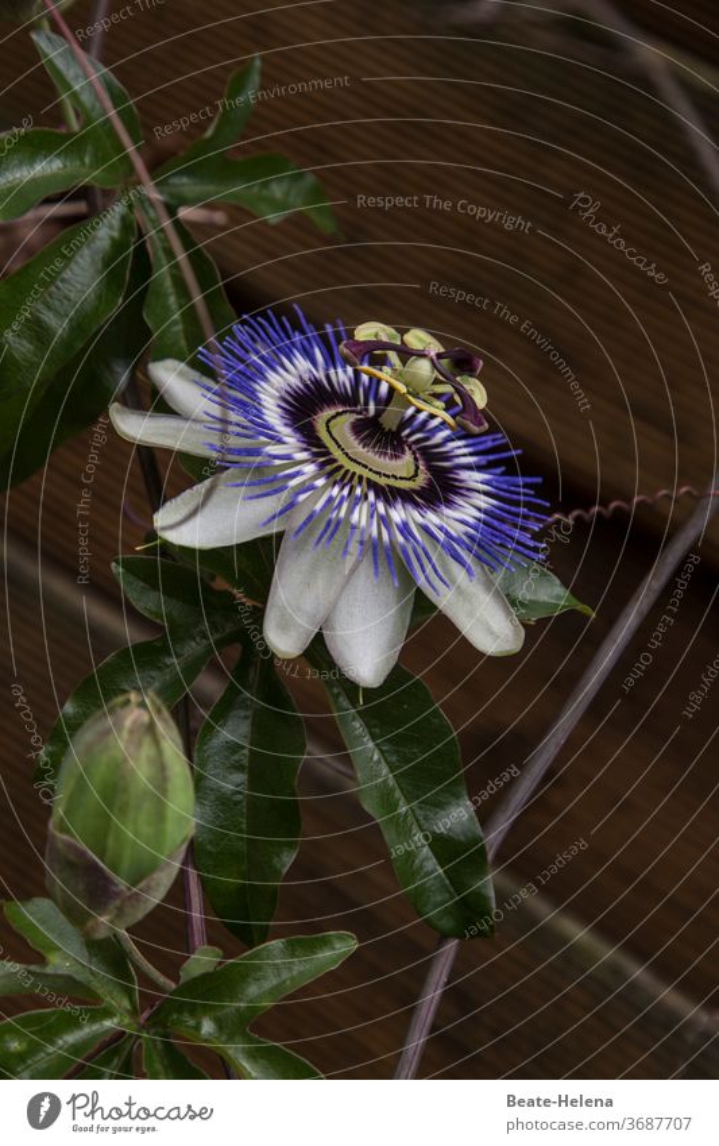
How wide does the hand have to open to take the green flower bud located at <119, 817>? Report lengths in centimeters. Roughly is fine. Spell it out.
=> two centimetres
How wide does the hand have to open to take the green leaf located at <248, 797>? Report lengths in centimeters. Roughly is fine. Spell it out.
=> two centimetres
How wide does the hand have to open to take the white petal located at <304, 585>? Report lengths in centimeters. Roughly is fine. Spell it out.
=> one centimetre
